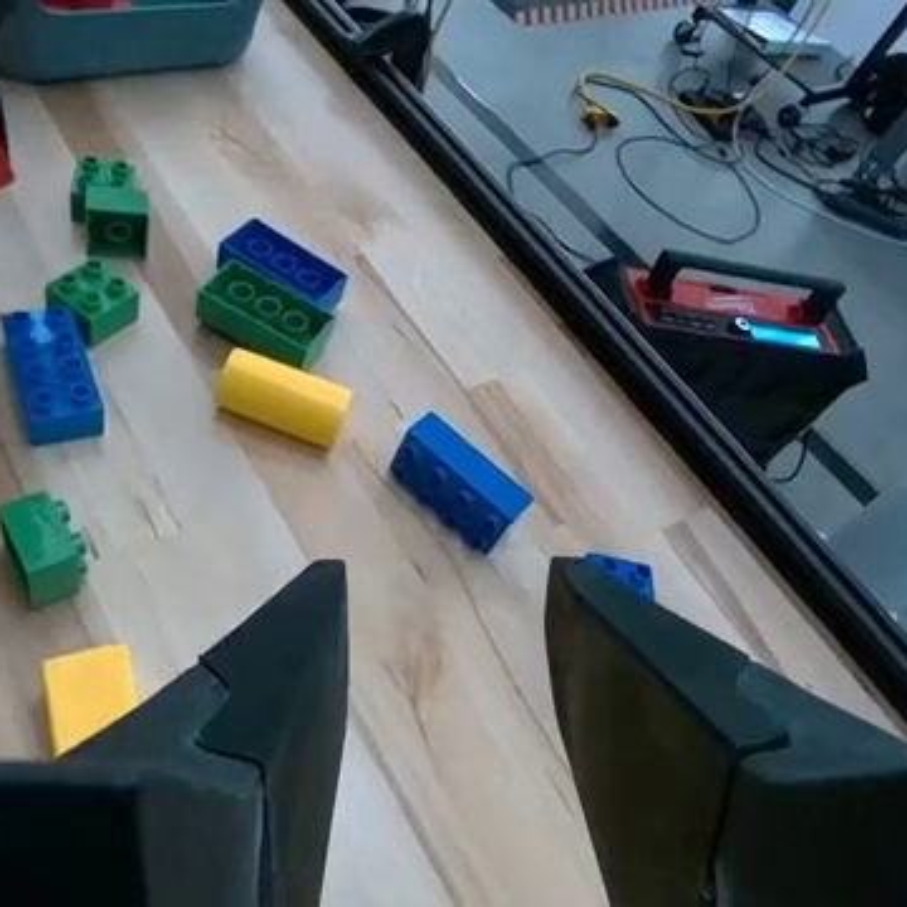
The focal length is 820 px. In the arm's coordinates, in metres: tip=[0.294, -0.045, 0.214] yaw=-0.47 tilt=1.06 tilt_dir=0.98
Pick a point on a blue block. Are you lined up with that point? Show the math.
Blue block: at (444, 469)
Spot straight below the gripper: below the image
Offset right in the image: about 0.070 m
Offset up in the image: about 0.179 m
Image right, in the arm's axes = (cos(yaw), sin(yaw)) = (cos(-0.47), sin(-0.47)) = (0.892, -0.453)
Image up, in the arm's axes = (-sin(yaw), cos(yaw)) = (0.453, 0.892)
Move = offset right * image right + offset up * image up = 0.070 * (0.892, -0.453) + 0.179 * (0.453, 0.892) = (0.144, 0.128) m
Goal = tip + move = (0.294, -0.045) + (0.144, 0.128) = (0.438, 0.083) m
Distance to move = sqrt(0.144^2 + 0.128^2) = 0.193 m
Lined up (within 0.02 m)? 0.193 >= 0.02, so no
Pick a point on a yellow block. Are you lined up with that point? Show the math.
Yellow block: at (278, 394)
Spot straight below the gripper: below the image
Offset right in the image: about -0.009 m
Offset up in the image: about 0.211 m
Image right, in the arm's axes = (cos(yaw), sin(yaw)) = (cos(-0.47), sin(-0.47)) = (0.892, -0.453)
Image up, in the arm's axes = (-sin(yaw), cos(yaw)) = (0.453, 0.892)
Move = offset right * image right + offset up * image up = -0.009 * (0.892, -0.453) + 0.211 * (0.453, 0.892) = (0.088, 0.192) m
Goal = tip + move = (0.294, -0.045) + (0.088, 0.192) = (0.382, 0.147) m
Distance to move = sqrt(0.088^2 + 0.192^2) = 0.211 m
Lined up (within 0.02 m)? 0.211 >= 0.02, so no
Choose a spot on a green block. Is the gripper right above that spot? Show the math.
Green block: at (36, 530)
Spot straight below the gripper: below the image
Offset right in the image: about -0.095 m
Offset up in the image: about 0.119 m
Image right, in the arm's axes = (cos(yaw), sin(yaw)) = (cos(-0.47), sin(-0.47)) = (0.892, -0.453)
Image up, in the arm's axes = (-sin(yaw), cos(yaw)) = (0.453, 0.892)
Move = offset right * image right + offset up * image up = -0.095 * (0.892, -0.453) + 0.119 * (0.453, 0.892) = (-0.031, 0.149) m
Goal = tip + move = (0.294, -0.045) + (-0.031, 0.149) = (0.263, 0.104) m
Distance to move = sqrt((-0.031)^2 + 0.149^2) = 0.152 m
Lined up (within 0.02 m)? 0.152 >= 0.02, so no
